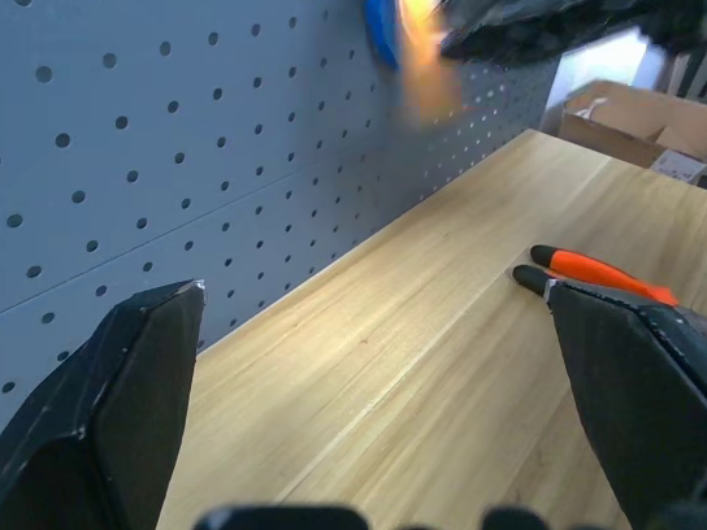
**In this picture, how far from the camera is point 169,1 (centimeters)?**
The camera sees point 169,1 at a depth of 20.4 cm.

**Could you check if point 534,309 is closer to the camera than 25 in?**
yes

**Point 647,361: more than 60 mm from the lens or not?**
yes

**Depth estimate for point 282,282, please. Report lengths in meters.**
The distance between the lens and point 282,282 is 0.360 m.

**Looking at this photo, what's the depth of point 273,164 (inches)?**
The range from the camera to point 273,164 is 11.8 in.

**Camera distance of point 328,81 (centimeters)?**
The distance from the camera to point 328,81 is 30.0 cm.

